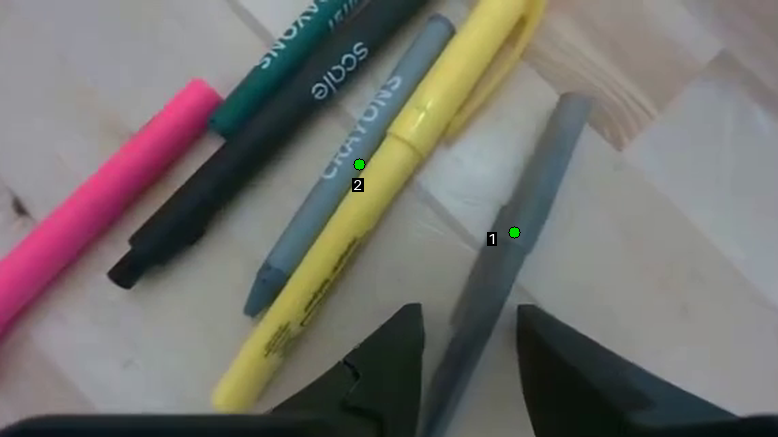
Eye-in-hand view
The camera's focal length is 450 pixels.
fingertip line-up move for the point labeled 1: Right by 0 inches, then up by 1 inch.
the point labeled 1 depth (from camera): 4 inches.
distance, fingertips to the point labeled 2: 2 inches.
